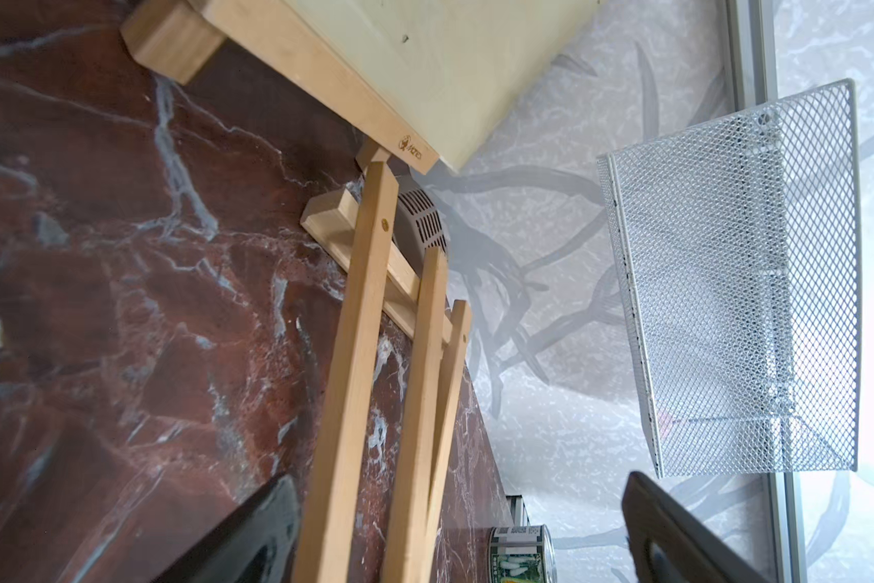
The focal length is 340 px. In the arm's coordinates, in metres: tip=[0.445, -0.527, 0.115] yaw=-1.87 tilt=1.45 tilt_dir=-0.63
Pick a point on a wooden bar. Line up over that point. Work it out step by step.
Wooden bar: pixel (319, 579)
Going straight down, the gripper lands at: (201, 518)
Gap right in the image ~ 0.026 m
Gap up in the image ~ -0.014 m
Image right, in the arm's axes = (cos(yaw), sin(yaw)) = (cos(-1.87), sin(-1.87)) = (-0.295, -0.956)
Image up, in the arm's axes = (-sin(yaw), cos(yaw)) = (0.956, -0.295)
Move = gap right * image right + gap up * image up = 0.026 * (-0.295, -0.956) + (-0.014) * (0.956, -0.295) = (-0.021, -0.021) m
New position = tip + move = (0.445, -0.527) + (-0.021, -0.021) = (0.424, -0.548) m
Distance to move = sqrt((-0.021)**2 + (-0.021)**2) = 0.030 m
Lined up already (within 0.02 m)? 0.030 >= 0.02, so no
